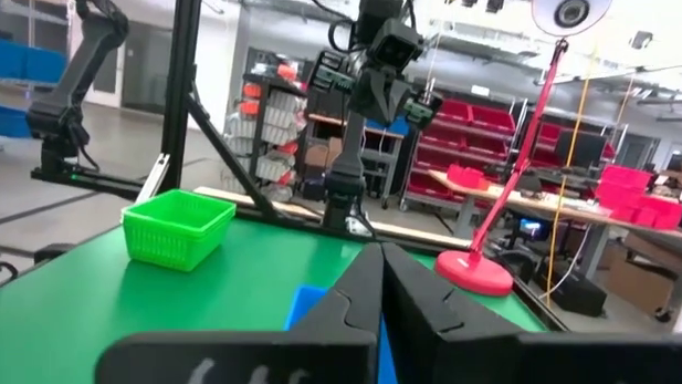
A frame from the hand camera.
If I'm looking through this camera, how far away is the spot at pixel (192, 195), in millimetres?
603 mm
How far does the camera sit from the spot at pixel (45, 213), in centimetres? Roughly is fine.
231 cm
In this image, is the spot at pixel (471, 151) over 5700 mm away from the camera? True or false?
false
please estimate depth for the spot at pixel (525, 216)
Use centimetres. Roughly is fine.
324 cm
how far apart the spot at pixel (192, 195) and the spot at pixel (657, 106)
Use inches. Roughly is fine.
233 in
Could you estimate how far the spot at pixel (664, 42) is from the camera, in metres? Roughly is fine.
3.96 m
